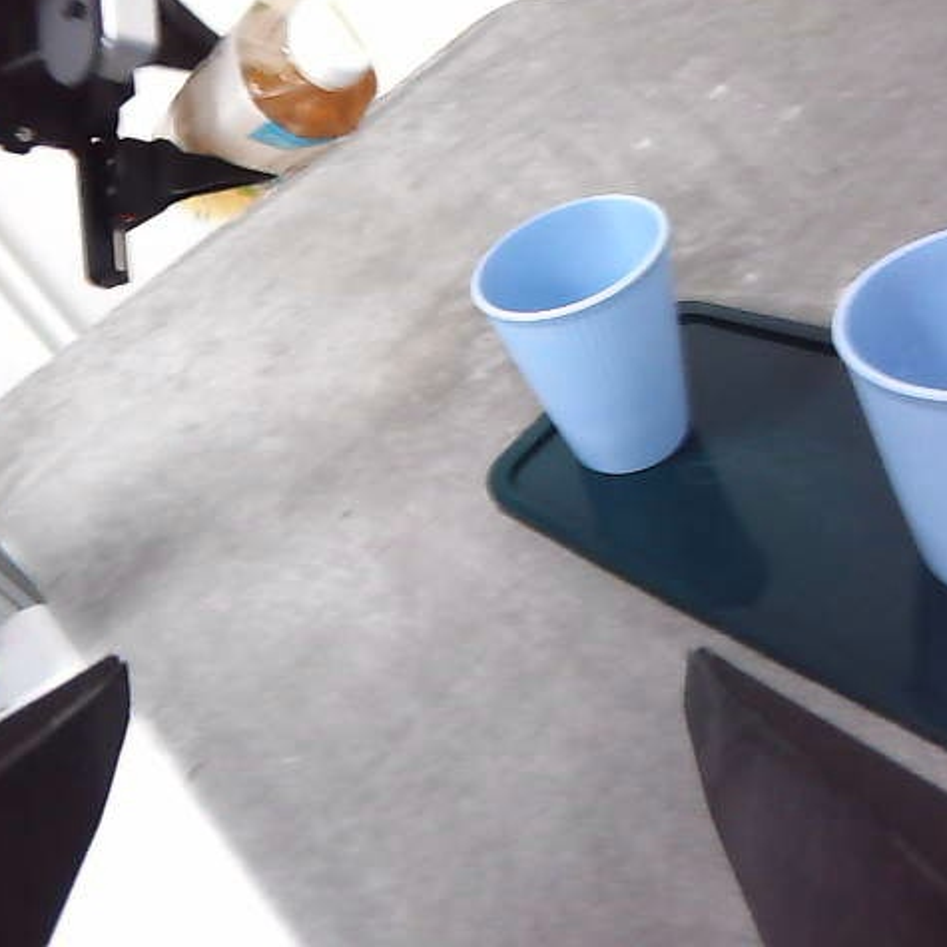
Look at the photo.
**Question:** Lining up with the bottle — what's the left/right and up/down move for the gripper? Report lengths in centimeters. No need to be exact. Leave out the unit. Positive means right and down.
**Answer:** [-5, -8]

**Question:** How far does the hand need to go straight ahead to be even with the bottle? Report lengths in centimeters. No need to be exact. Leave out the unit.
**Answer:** 28

